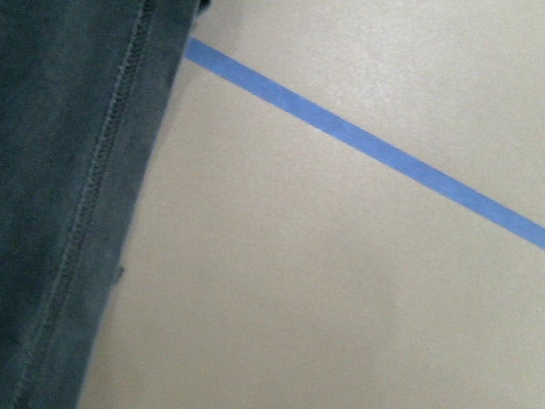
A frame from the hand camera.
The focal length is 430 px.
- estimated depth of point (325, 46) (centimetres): 20.0
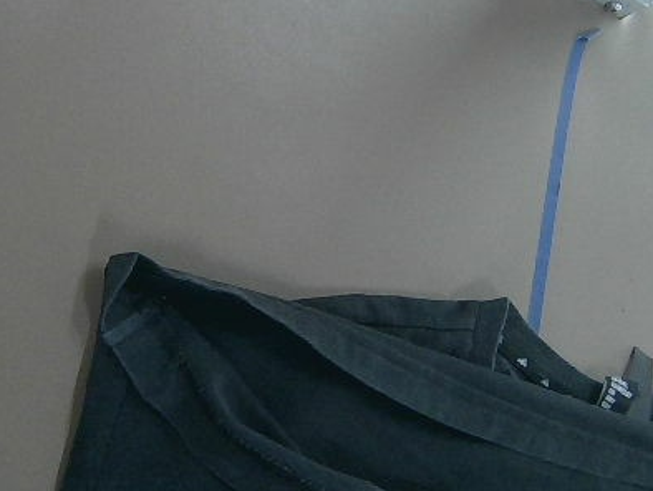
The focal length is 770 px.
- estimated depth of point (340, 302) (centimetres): 37.6
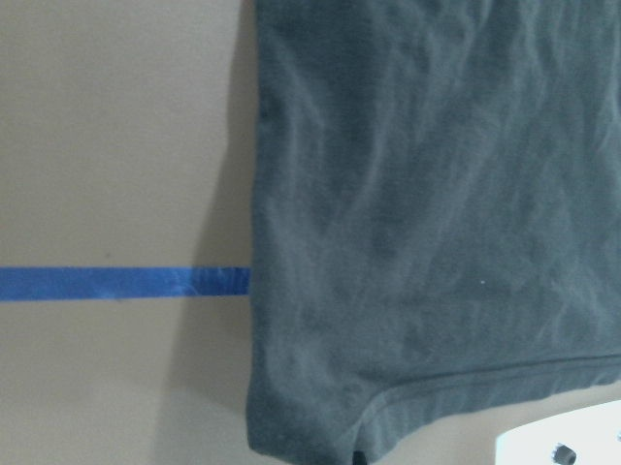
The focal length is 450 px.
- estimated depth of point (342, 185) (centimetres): 15.4
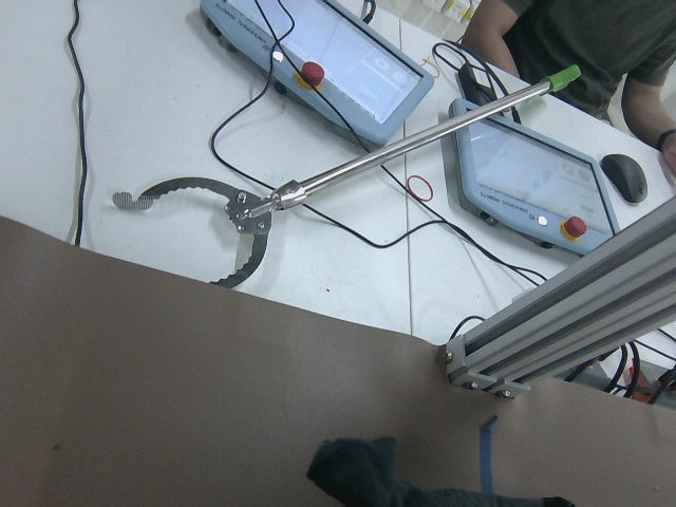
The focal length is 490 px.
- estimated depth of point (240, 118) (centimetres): 58.3
